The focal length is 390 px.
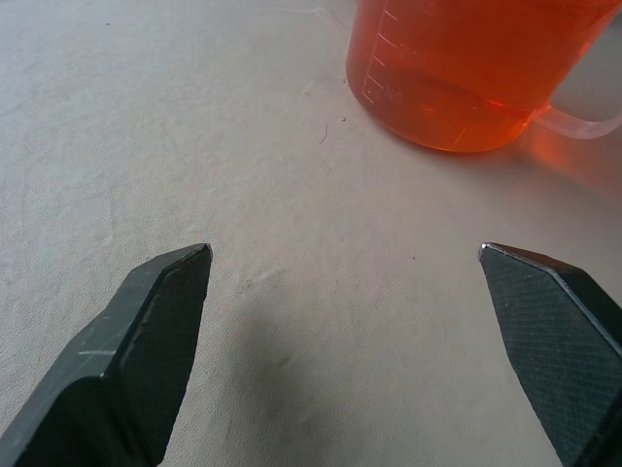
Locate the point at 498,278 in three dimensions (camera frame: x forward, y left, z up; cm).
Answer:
(9.1, -4.4, -1.1)

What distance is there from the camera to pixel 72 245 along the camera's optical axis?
0.116m

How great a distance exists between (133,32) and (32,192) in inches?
4.02

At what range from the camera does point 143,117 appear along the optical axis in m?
0.152

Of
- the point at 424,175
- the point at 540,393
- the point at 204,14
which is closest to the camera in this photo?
the point at 540,393

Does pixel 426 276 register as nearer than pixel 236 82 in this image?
Yes

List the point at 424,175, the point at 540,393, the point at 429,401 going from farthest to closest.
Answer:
the point at 424,175 → the point at 429,401 → the point at 540,393

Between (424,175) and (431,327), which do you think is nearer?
(431,327)

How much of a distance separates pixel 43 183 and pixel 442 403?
144 millimetres

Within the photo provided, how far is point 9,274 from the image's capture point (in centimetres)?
10.8

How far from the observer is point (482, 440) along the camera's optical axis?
0.100 meters

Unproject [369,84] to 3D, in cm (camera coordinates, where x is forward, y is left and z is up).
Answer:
(15.6, -2.2, 6.0)

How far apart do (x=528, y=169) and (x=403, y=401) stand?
4.59 inches

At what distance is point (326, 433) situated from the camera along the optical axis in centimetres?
9.6

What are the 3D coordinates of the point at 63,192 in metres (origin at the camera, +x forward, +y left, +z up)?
(0.126, 0.085, 0.013)

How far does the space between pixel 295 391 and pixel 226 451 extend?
0.072ft

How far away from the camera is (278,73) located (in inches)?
7.05

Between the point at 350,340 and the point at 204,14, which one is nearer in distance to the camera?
the point at 350,340

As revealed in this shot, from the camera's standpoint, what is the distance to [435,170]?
0.157 meters

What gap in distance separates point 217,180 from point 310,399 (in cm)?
8.1

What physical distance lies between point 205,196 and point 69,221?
0.142 feet

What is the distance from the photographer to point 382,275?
0.125 metres

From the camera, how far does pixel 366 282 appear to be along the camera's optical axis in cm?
12.3
